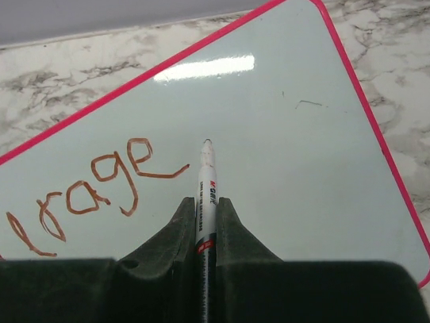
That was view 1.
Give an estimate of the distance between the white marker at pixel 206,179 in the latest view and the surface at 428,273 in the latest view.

The direct distance between the white marker at pixel 206,179 in the latest view and the surface at 428,273 in the latest view works out to 28 cm.

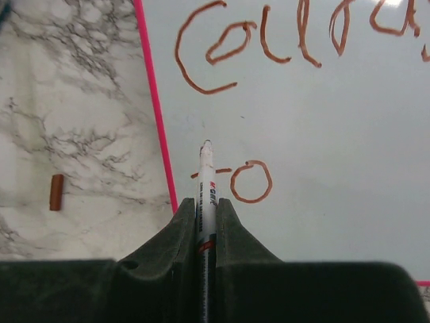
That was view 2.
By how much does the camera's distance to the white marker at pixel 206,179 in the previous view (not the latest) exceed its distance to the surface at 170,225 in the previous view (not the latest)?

The distance from the camera to the white marker at pixel 206,179 in the previous view (not the latest) minus the distance to the surface at 170,225 in the previous view (not the latest) comes out to 4 cm.

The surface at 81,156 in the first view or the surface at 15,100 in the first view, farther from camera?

Between the surface at 15,100 in the first view and the surface at 81,156 in the first view, the one that lies farther from the camera is the surface at 15,100 in the first view.

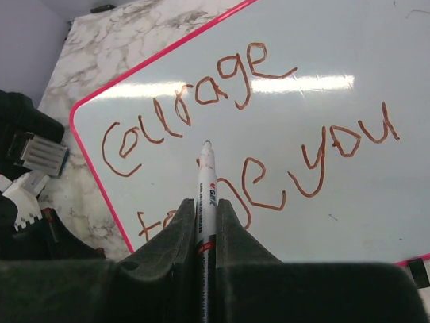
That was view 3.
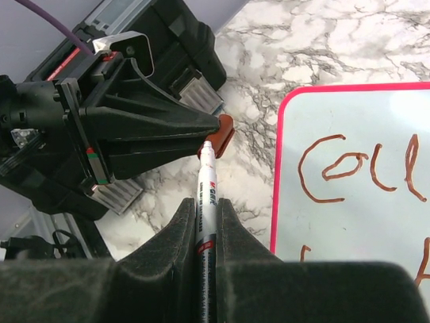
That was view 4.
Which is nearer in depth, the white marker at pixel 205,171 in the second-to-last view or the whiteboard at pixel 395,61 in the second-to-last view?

Of the white marker at pixel 205,171 in the second-to-last view and the whiteboard at pixel 395,61 in the second-to-last view, nearest the camera position is the white marker.

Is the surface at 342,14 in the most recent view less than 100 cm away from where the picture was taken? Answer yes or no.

Yes.

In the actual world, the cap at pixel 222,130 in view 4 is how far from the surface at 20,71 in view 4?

The real-world distance between the cap at pixel 222,130 in view 4 and the surface at 20,71 in view 4 is approximately 55 cm.

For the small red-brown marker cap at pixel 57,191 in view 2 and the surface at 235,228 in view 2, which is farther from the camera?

Comparing how far the small red-brown marker cap at pixel 57,191 in view 2 and the surface at 235,228 in view 2 are from the camera, the farther is the small red-brown marker cap at pixel 57,191 in view 2.

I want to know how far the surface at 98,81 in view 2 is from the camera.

The surface at 98,81 in view 2 sits 38 cm from the camera.

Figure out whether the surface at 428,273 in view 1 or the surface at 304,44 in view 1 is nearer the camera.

Looking at the surface at 304,44 in view 1 and the surface at 428,273 in view 1, the camera sits closer to the surface at 304,44 in view 1.

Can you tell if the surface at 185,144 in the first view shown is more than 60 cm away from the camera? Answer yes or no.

No.

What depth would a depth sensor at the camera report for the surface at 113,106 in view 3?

Seen from the camera, the surface at 113,106 in view 3 lies at a depth of 36 cm.

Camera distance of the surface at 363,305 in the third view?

The camera is separated from the surface at 363,305 in the third view by 3 cm.

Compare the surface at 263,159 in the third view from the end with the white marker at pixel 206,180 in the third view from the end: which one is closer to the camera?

Of the surface at 263,159 in the third view from the end and the white marker at pixel 206,180 in the third view from the end, nearest the camera position is the white marker at pixel 206,180 in the third view from the end.

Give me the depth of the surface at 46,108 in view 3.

The camera is separated from the surface at 46,108 in view 3 by 76 cm.

